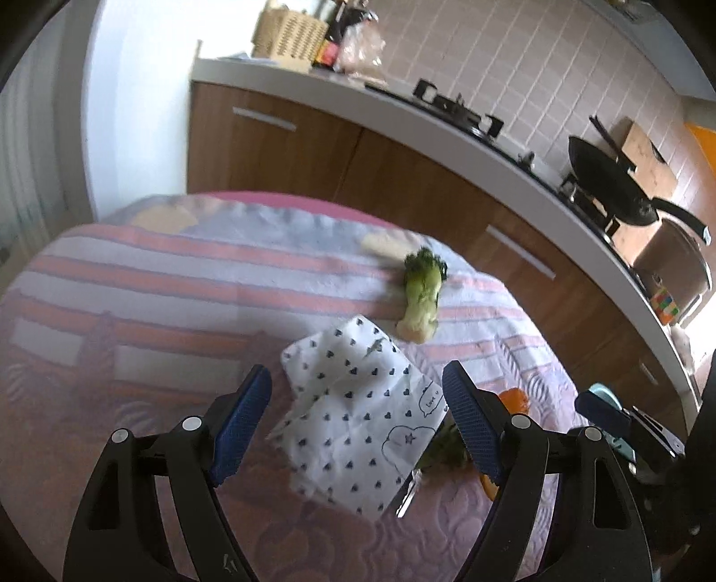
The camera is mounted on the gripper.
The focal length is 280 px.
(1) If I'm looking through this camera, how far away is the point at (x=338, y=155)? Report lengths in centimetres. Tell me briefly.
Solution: About 38.9 cm from the camera.
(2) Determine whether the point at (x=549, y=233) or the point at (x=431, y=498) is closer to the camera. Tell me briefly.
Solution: The point at (x=431, y=498) is nearer the lens.
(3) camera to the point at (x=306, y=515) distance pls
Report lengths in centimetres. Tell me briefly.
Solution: I'd estimate 9.7 cm.
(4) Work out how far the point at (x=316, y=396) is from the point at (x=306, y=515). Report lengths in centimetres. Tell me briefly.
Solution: It comes to 6.1 cm.
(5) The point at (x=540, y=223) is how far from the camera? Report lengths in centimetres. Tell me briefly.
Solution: That's 32.0 cm.
